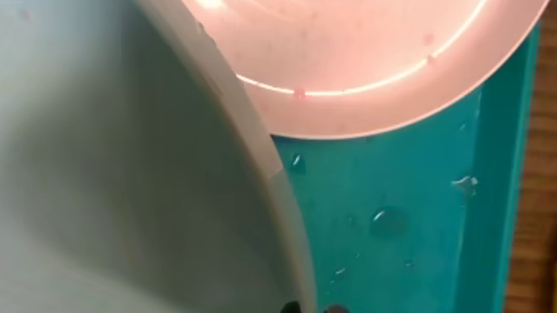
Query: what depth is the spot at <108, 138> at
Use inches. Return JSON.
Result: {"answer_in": 4.5}
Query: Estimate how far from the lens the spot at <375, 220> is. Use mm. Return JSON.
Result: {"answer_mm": 202}
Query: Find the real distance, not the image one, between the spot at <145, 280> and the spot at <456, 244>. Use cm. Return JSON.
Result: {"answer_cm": 13.6}
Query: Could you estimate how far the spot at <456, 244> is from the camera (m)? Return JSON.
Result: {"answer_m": 0.208}
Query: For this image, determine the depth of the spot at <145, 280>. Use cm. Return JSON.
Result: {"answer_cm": 12.6}
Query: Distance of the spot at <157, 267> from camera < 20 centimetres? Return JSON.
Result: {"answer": true}
